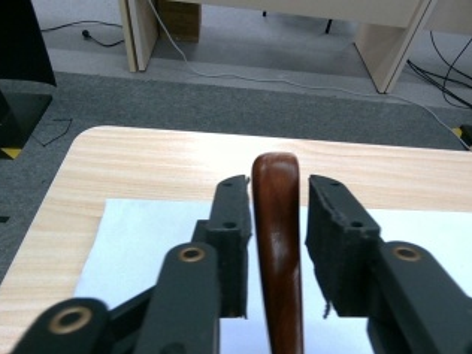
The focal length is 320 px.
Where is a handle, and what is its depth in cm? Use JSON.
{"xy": [275, 168], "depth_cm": 8.5}
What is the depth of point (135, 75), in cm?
147.7
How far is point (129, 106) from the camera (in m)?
1.318
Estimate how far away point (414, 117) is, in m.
1.518
